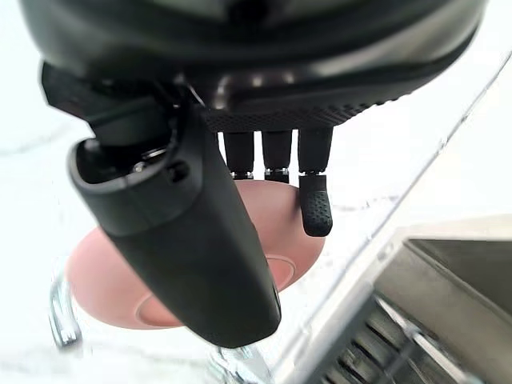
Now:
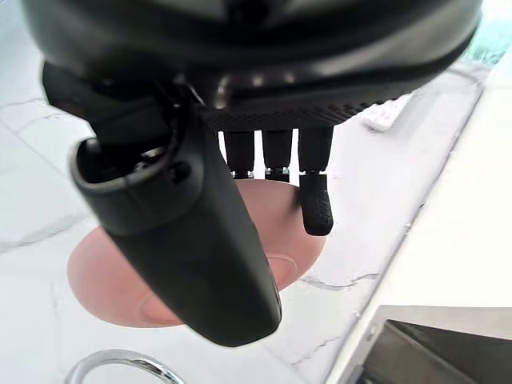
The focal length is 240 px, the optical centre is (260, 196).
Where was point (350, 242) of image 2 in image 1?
[370, 161]
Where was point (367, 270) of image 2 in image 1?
[386, 192]
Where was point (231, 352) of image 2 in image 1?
hidden
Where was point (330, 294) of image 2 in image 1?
[342, 215]
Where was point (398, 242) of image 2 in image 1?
[427, 163]
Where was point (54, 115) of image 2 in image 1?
hidden
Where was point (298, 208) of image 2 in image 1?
moved
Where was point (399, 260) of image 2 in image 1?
[425, 182]
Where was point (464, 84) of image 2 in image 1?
out of view
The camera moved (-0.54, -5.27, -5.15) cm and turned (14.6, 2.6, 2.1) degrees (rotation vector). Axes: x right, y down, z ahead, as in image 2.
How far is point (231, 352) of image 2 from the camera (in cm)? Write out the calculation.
Same point in image 1: hidden, so can't triangulate
Estimated depth ≈ 47.1 cm
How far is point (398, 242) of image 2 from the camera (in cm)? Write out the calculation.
Same point in image 1: (427, 163)
Lens distortion: small
With the camera's turn undone = (427, 163) rotated by (-14.6, -2.6, -2.1) degrees = (410, 219)
Disparity in y = 219 − 242 = -23 px
Pixels from centre = 219 − 196 = 23 px
Depth = (focal length × move down − pixels from centre × move ahead) ÷ disparity = (240 × (-5.27) − 23 × (-5.15)) ÷ (-23) = (-1264.8 − (-118.45)) ÷ (-23) = -1146.35 ÷ (-23) = 49.8 cm
